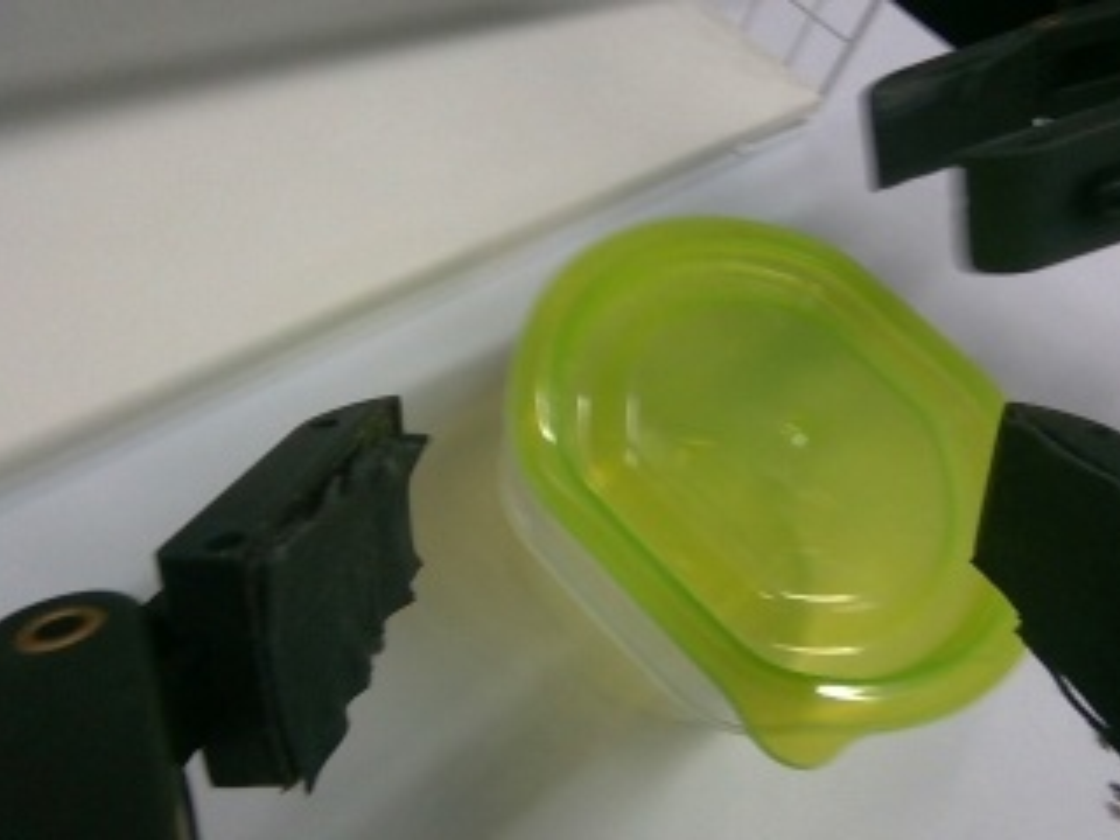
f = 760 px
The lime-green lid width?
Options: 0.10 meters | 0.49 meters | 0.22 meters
0.10 meters
